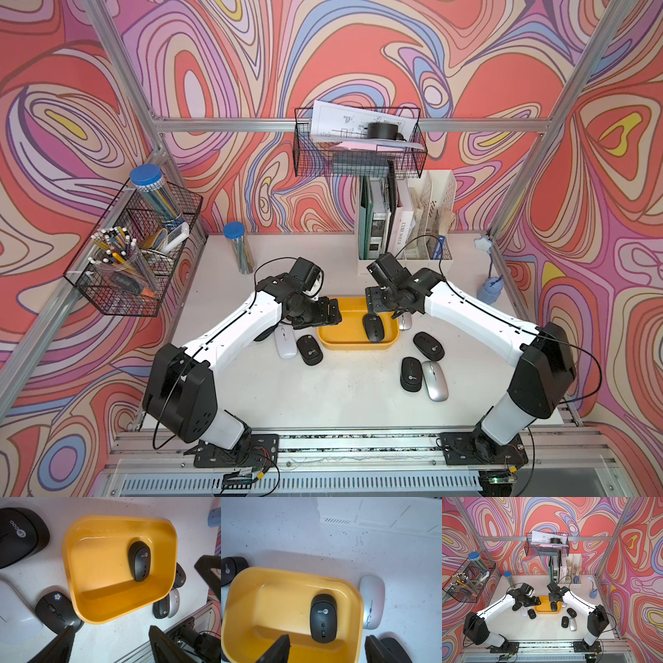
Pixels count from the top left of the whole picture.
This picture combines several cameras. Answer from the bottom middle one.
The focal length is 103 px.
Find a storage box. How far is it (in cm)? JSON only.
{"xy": [267, 600], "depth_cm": 24.7}
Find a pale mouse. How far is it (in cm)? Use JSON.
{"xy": [372, 602], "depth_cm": 21.8}
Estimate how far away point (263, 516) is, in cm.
26.4
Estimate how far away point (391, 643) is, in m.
0.219
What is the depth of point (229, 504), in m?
0.269
